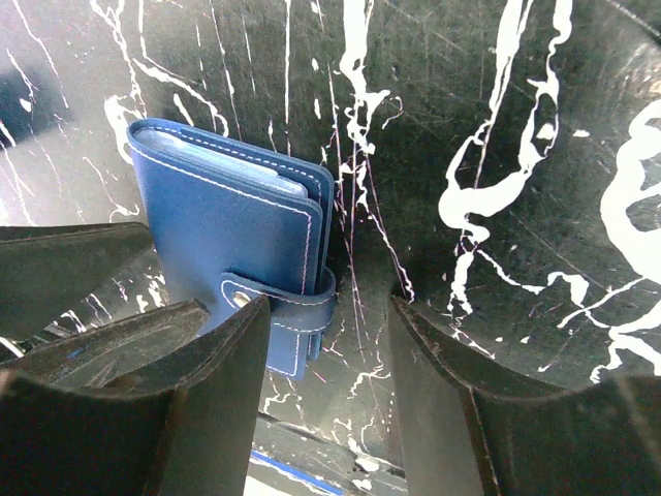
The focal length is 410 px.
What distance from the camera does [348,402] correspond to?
0.210m

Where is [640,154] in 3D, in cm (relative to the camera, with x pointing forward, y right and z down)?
(8.9, 6.9, -2.2)

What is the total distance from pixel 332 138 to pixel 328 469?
0.821ft

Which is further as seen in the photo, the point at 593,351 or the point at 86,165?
the point at 86,165

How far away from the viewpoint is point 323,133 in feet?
0.395

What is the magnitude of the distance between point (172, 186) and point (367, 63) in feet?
0.245

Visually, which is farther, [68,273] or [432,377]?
[68,273]

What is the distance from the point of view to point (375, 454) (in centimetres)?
23.3

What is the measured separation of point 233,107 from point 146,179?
0.040 m

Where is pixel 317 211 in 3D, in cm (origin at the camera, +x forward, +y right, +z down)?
(12.0, -0.4, -1.2)

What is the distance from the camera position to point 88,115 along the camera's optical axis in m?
0.161

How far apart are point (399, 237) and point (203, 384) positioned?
0.259 feet

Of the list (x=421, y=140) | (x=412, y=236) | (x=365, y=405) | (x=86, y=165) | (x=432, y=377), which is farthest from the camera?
(x=365, y=405)

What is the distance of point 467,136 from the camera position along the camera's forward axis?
10.3 centimetres

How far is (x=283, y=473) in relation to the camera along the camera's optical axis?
32.4 centimetres

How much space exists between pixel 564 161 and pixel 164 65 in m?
0.121

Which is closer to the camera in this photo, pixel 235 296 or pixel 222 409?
pixel 222 409

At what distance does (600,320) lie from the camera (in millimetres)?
118

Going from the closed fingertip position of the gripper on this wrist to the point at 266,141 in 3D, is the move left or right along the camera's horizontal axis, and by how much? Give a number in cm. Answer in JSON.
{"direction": "left", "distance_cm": 1.9}

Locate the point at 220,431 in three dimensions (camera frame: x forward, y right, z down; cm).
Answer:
(8.4, -2.3, 3.8)

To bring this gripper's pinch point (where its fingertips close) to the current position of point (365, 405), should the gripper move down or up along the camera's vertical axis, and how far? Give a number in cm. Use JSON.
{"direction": "down", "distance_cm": 5.8}

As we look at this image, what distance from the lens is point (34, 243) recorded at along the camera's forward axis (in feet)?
0.505

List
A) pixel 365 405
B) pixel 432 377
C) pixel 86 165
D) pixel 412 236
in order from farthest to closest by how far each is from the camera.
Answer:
pixel 365 405, pixel 86 165, pixel 412 236, pixel 432 377

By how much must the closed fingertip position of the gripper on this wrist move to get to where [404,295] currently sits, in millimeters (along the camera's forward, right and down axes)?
(-3, 28, -4)

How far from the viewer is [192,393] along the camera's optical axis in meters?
0.068

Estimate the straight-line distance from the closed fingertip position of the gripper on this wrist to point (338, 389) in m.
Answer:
0.076

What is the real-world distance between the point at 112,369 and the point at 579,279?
0.155 meters
